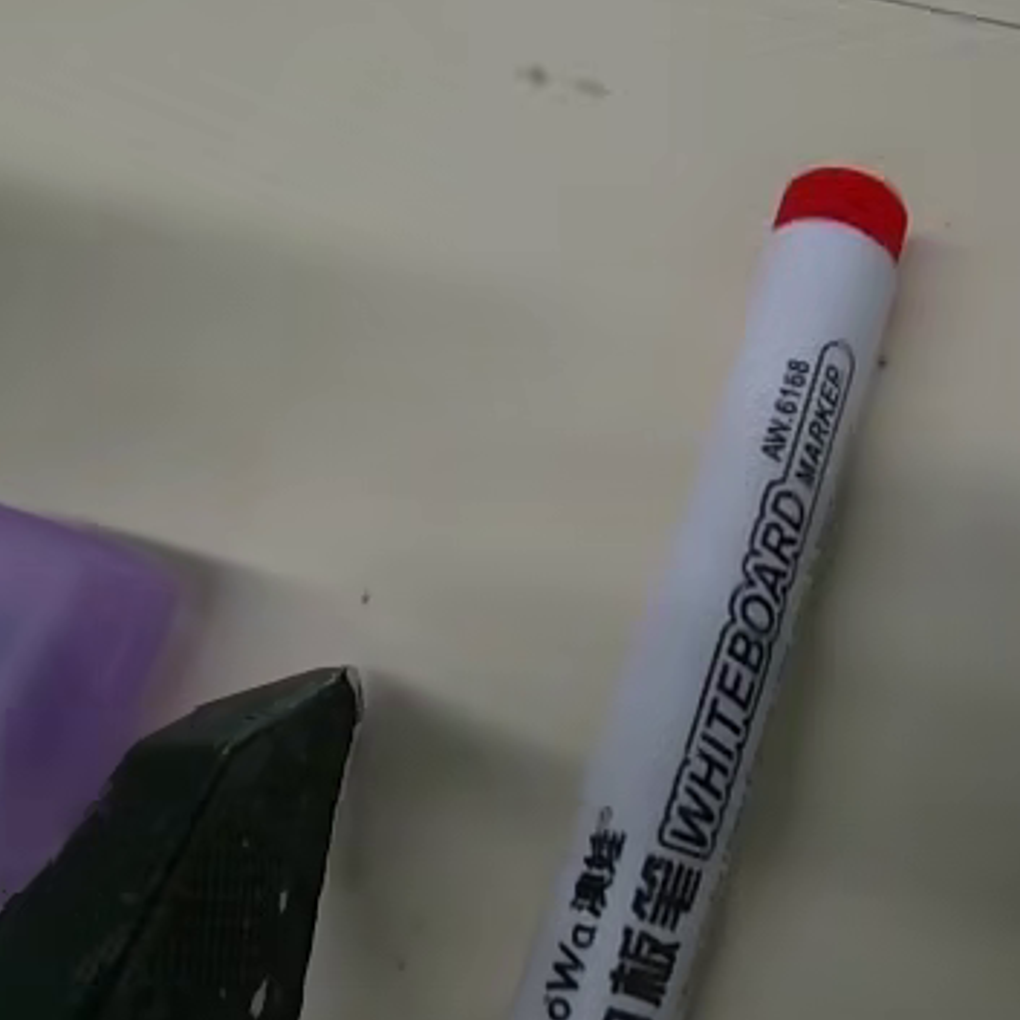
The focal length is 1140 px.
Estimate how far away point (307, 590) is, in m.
0.112
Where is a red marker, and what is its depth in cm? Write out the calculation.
Location: (694, 741)
Edges: (613, 706), (756, 754)
Span in the image = sqrt((756 - 613)^2 + (754 - 706)^2) = 151 px
Real span ≈ 1.3 cm
Distance from the camera = focal length * real span / span in the image = 1140 * 1.3 / 151 = 9.8 cm
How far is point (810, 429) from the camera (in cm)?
10.5
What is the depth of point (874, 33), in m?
0.139
